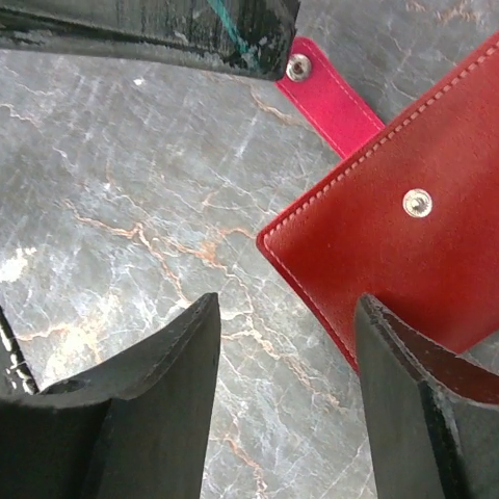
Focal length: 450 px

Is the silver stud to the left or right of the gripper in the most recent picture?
right
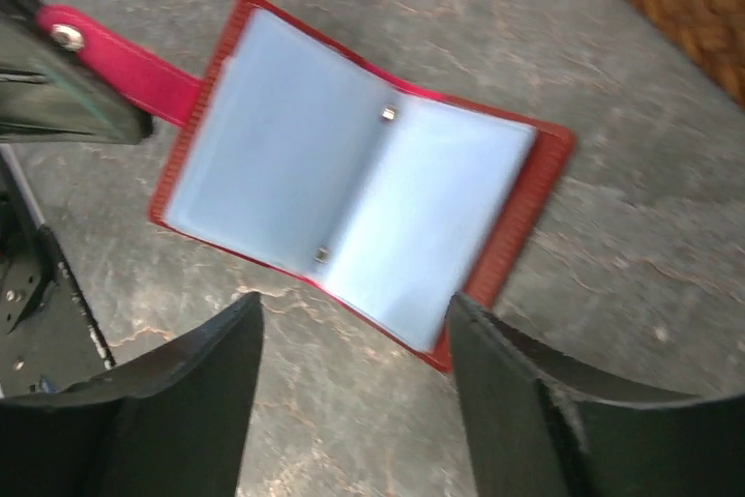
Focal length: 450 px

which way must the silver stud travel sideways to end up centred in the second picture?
right
